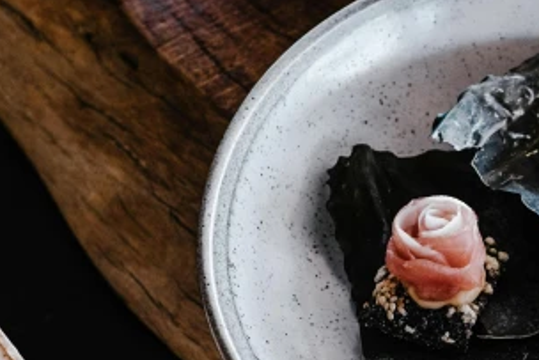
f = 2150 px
Not the pixel distance, the real one: how far is the point at 353,227 from the pink rose garnish at 437,252? A rough figure will do. Tell me briefly. Answer: Approximately 2 in.
Is the distance from the camera to the pink rose garnish at 437,252 greater than the distance to the point at 126,89? Write 1 for yes and 0 for no. Answer: 0
how far between the point at 126,89 and the black kelp sheet at 506,325
A rough figure will do. Tell me briefly. Answer: About 8 in.
How far does the point at 353,227 lie from the point of view of this shot? A rough figure will do. Tell me briefly. Answer: Close to 29 in.
what depth is the black kelp sheet at 506,325 at
A rough figure will do. Tell me briefly. Answer: Roughly 28 in.
What's the camera's distance to the point at 247,220? A rough figure will do. Tell me briefly. Answer: 29 in or so.
how about the point at 339,172, is it farther than 60 in from the camera
Write 1 for yes and 0 for no. Answer: 0
